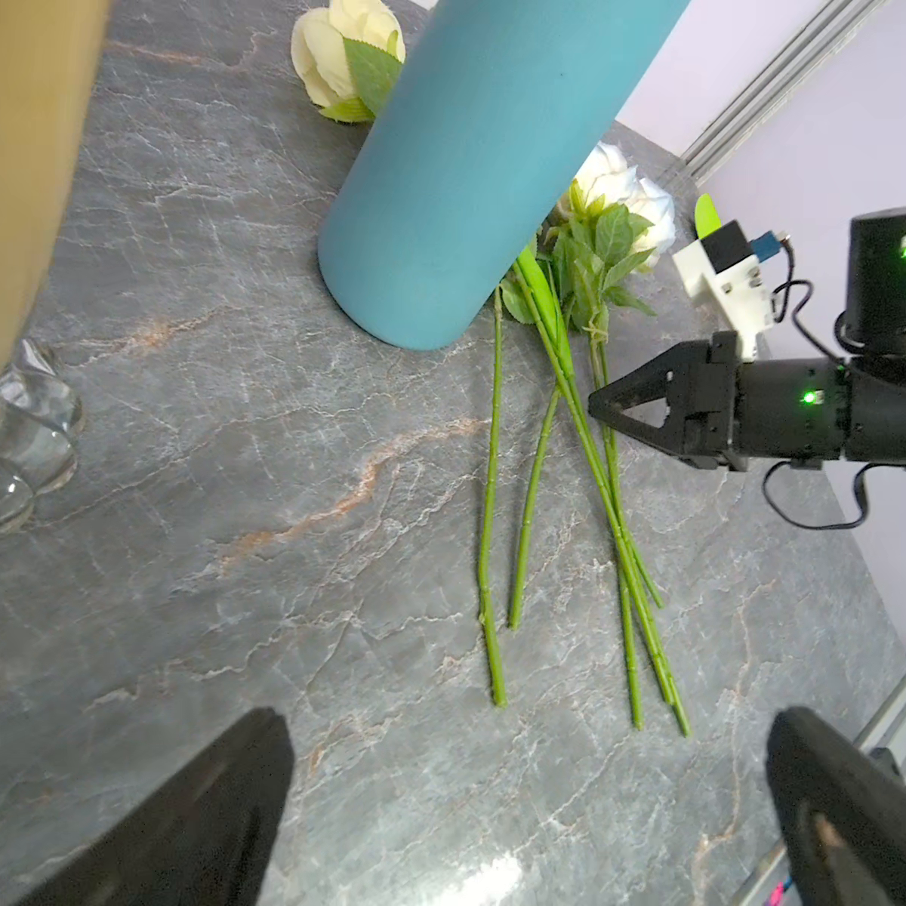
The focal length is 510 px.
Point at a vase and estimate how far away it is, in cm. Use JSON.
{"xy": [516, 80], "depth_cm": 19.5}
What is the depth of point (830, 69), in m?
0.665
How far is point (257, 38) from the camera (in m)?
0.341
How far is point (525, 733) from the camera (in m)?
0.268
